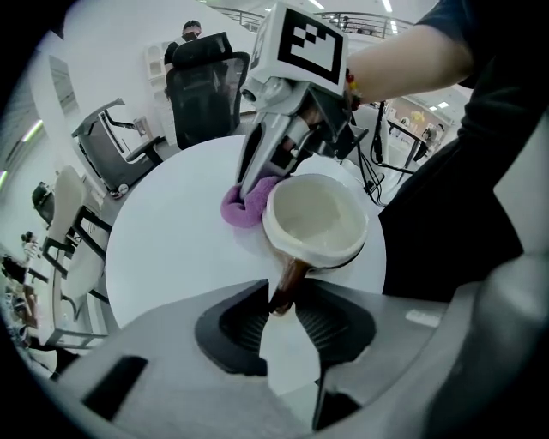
i need the depth for the spot at (x=172, y=266)
Give it in cm.
13.8cm

How far does the camera sit from the spot at (x=257, y=135), in cm?
13.5cm

depth of the spot at (x=351, y=268)
Give it in cm.
15.6cm

Please tell me the depth of the spot at (x=383, y=246) as seen from the camera. Give it in cm.
17.7cm

Which one is more in the foreground, the spot at (x=254, y=178) or the spot at (x=244, y=239)?
The spot at (x=254, y=178)

Checking: how far is the spot at (x=220, y=160) from my camera right now, in cm?
27.0cm

How far is it from the spot at (x=254, y=178) over to the spot at (x=244, y=239), in cm?
9.0cm

